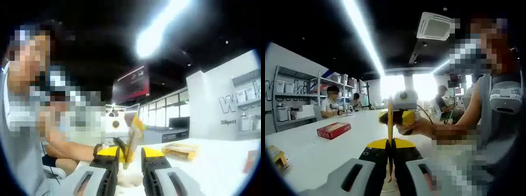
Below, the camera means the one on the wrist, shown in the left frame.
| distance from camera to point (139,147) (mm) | 653 |
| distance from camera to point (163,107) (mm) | 4486 |
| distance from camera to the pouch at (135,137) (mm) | 107 |
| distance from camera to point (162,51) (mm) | 1818 |
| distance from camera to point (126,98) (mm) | 867 |
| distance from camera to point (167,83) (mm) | 3158 |
